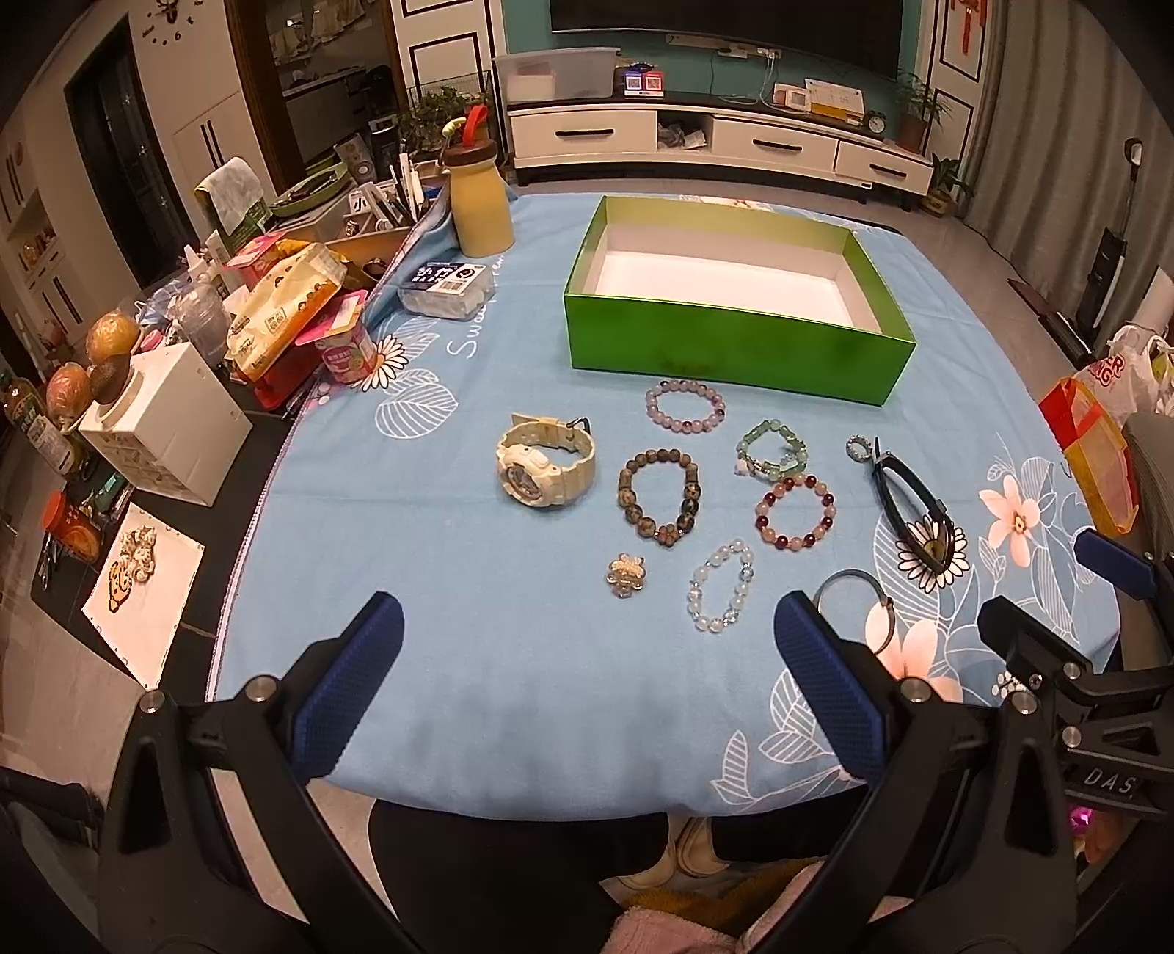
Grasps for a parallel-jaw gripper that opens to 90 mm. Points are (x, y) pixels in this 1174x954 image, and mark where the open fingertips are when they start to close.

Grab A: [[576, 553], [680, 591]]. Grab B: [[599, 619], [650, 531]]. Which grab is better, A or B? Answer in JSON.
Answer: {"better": "A", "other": "blocked"}

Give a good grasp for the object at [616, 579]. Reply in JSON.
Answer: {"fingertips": [[588, 571], [661, 576]]}

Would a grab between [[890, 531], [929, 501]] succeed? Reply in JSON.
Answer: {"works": true}

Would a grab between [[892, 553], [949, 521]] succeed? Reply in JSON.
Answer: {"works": true}

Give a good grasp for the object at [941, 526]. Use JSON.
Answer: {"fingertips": [[869, 521], [925, 482]]}

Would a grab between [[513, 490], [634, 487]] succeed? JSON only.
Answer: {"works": false, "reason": "finger_hits_object"}

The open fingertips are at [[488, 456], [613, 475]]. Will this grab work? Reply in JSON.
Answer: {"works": true}

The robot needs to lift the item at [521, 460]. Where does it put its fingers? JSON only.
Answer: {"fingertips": [[486, 473], [609, 447]]}

